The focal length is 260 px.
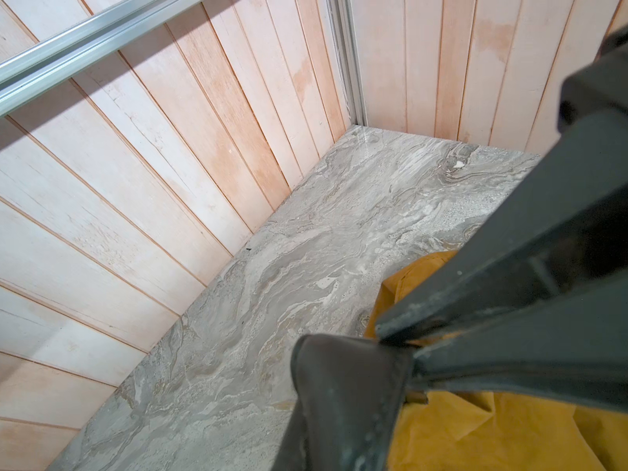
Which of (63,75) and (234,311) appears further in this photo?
(234,311)

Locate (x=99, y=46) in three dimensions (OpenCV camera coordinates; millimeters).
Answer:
(-236, -196, 307)

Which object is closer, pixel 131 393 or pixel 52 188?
pixel 52 188

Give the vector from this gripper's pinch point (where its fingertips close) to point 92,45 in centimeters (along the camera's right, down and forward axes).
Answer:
(-24.8, -24.9, 21.2)

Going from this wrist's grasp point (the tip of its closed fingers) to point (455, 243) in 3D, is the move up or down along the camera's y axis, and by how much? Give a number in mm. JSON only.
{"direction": "up", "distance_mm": 40}

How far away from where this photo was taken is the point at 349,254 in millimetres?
476

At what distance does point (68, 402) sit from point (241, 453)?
11.01 inches

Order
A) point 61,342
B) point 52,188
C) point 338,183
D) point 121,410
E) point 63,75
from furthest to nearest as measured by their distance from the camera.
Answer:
point 338,183 → point 121,410 → point 61,342 → point 52,188 → point 63,75

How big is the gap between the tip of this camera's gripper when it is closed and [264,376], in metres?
0.35

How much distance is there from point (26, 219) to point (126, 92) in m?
0.18

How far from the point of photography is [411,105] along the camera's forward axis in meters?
0.61

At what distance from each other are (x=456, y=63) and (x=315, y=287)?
0.48 metres

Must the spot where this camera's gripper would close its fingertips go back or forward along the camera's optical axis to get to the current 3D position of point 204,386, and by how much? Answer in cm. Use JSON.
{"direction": "forward", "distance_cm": 32.5}

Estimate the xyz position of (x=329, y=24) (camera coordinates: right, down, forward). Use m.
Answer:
(0.033, -0.414, 0.561)

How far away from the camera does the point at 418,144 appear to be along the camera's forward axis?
59.2cm

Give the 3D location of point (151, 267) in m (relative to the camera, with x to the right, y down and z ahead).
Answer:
(-0.267, 0.050, 0.447)

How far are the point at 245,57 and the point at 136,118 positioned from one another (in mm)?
200

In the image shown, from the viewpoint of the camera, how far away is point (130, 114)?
0.37m

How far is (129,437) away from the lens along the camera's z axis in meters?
0.41

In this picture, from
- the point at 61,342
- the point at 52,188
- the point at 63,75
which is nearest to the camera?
the point at 63,75

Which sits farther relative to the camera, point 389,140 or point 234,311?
point 389,140

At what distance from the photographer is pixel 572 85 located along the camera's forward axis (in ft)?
0.21

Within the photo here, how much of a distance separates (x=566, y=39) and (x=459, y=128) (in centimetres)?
20.4

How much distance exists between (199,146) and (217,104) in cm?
7.1

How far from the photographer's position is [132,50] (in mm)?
350

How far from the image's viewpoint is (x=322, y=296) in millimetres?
444

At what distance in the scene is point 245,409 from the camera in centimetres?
37.9
